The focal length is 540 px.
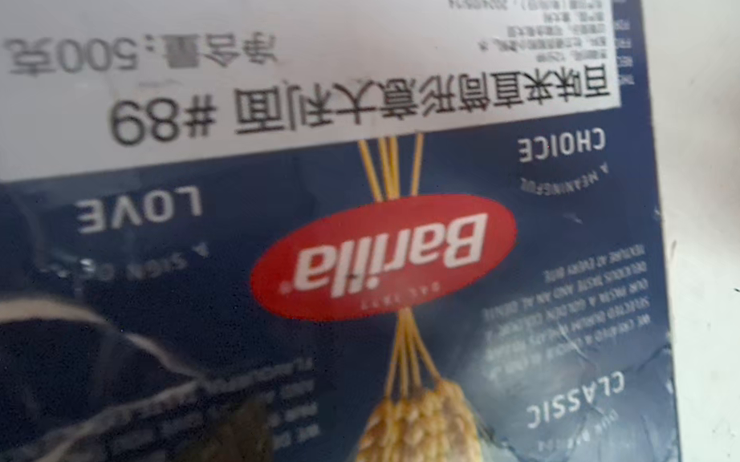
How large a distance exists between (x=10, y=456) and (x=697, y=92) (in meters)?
0.239

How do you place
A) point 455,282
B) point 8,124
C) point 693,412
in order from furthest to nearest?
point 693,412
point 455,282
point 8,124

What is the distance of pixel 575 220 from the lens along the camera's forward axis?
0.391 feet

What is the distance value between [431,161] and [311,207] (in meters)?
0.023

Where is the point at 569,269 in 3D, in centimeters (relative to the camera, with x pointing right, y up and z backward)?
(4.5, -0.9, -11.9)

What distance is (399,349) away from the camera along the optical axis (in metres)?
0.111

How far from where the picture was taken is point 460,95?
0.354ft

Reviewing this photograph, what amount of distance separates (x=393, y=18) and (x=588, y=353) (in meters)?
0.083

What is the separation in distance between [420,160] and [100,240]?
0.168 feet

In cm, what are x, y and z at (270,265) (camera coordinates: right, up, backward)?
(-1.5, -0.5, -10.3)

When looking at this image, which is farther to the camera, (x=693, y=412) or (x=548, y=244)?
(x=693, y=412)

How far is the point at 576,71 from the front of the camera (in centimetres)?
11.5

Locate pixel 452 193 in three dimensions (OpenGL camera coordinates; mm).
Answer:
(17, 7, -110)

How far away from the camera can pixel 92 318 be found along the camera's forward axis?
0.323 ft

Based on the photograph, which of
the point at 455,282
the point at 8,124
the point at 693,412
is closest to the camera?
the point at 8,124

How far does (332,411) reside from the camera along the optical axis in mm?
110

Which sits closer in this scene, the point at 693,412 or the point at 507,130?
the point at 507,130

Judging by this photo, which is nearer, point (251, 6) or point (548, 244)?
point (251, 6)

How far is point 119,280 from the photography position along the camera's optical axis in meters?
0.098

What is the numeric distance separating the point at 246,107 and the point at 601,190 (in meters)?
0.079

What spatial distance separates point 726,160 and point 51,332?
0.245 meters

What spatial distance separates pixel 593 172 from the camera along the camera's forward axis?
0.120 m

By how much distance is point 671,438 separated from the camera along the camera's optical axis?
13.3 centimetres
